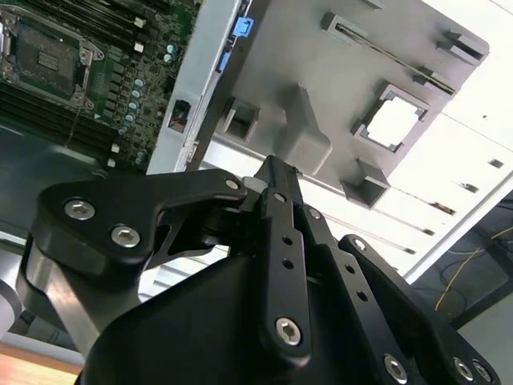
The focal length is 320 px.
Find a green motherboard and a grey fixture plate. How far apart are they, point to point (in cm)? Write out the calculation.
Green motherboard: at (90, 67), depth ≈ 31.9 cm
Grey fixture plate: at (342, 75), depth ≈ 32.7 cm
Difference across the image ≈ 25.8 cm
Depth difference = 32.7 − 31.9 = 0.8 cm
Distance = √(difference across the image² + depth difference²) = √(25.8² + 0.8²) = 25.8 cm
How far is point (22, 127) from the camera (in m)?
0.36
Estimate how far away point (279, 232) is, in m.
0.09
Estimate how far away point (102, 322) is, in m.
0.06
